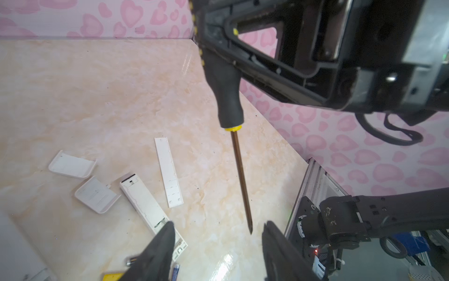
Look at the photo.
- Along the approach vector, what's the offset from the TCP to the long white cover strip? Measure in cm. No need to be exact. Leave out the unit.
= 21
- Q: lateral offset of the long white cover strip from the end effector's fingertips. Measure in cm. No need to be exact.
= left by 10
